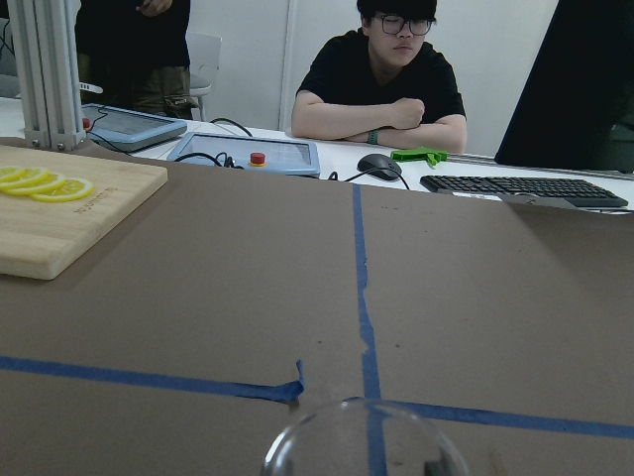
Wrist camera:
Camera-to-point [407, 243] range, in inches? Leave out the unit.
19

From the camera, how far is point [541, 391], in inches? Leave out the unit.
12

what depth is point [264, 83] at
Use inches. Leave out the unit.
95

